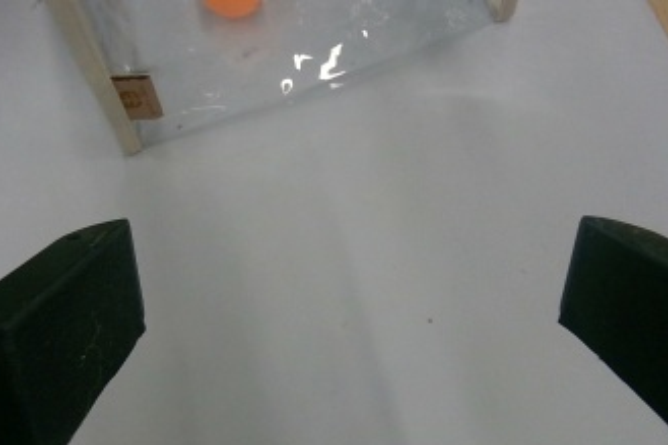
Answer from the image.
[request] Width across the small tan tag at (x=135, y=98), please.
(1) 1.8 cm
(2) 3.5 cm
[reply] 1
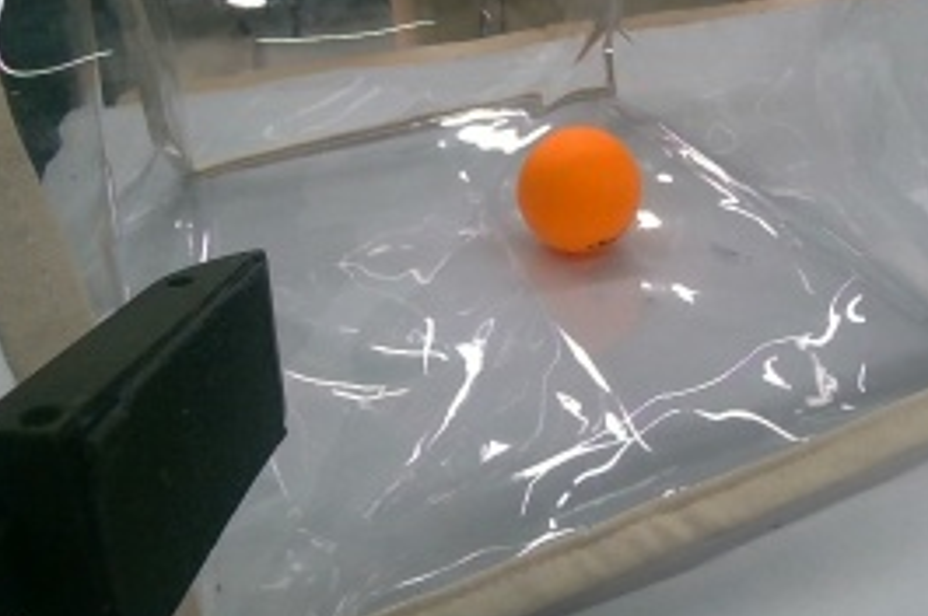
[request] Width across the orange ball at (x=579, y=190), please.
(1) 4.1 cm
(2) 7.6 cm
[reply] 1
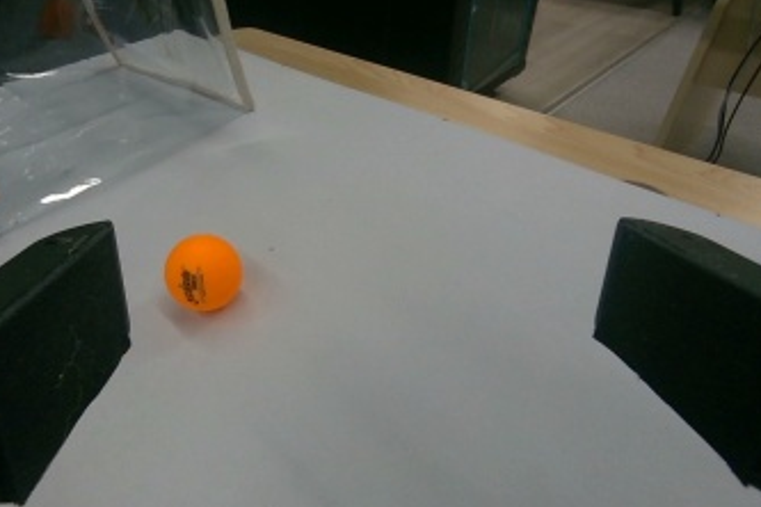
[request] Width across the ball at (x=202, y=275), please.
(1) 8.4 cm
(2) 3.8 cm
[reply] 2
